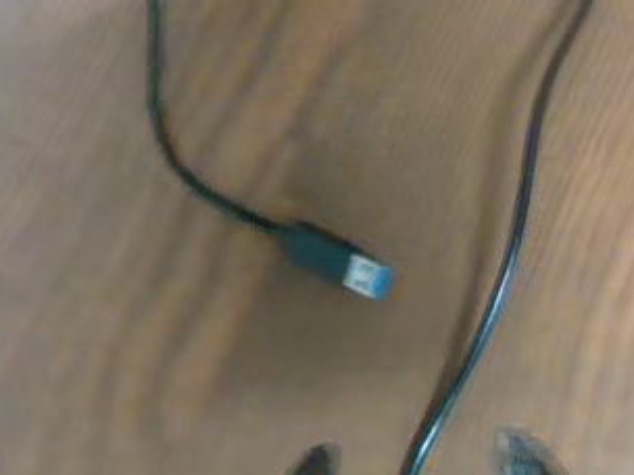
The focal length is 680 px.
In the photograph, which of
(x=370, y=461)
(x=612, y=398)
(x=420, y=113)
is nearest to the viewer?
(x=612, y=398)

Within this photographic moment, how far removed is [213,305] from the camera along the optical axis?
10.58 inches

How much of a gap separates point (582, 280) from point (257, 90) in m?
0.15

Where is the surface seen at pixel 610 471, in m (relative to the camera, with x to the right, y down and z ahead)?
(0.095, 0.076, 0.205)

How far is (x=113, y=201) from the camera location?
0.30 meters

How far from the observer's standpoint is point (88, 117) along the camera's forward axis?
31.6 cm

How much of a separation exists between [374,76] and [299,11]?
0.05 m

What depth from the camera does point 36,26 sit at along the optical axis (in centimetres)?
34.3

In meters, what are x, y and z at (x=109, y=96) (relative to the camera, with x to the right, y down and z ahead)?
(-0.090, -0.062, 0.316)

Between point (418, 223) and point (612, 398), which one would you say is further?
point (418, 223)

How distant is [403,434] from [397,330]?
0.121 feet

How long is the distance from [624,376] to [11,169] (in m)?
0.27

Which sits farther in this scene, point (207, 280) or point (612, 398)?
point (207, 280)

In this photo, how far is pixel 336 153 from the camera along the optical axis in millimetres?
271

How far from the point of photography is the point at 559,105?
246mm

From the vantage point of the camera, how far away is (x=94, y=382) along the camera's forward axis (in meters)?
0.28

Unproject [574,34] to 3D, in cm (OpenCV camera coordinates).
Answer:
(9.9, -7.8, 25.3)

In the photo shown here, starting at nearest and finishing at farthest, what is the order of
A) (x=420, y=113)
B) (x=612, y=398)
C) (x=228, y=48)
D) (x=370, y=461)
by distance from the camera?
(x=612, y=398) < (x=370, y=461) < (x=420, y=113) < (x=228, y=48)

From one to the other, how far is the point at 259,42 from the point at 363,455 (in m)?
0.18

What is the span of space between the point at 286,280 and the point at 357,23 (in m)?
0.11

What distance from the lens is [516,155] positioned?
0.25m

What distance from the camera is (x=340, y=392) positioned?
0.793 feet

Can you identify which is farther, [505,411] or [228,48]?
[228,48]
